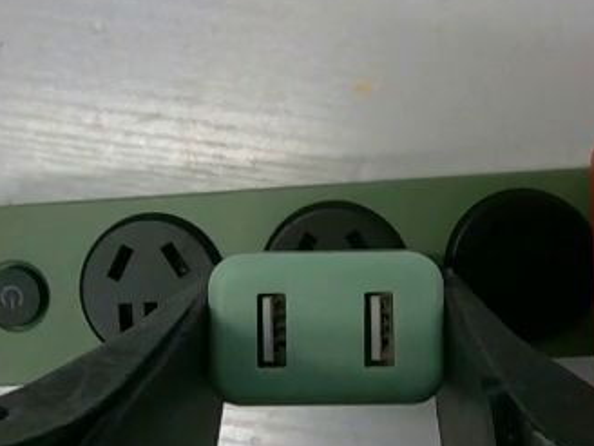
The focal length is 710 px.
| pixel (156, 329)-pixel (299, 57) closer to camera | pixel (156, 329) |
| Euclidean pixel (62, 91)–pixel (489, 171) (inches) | 4.8 |
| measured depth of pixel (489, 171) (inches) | 7.5 |
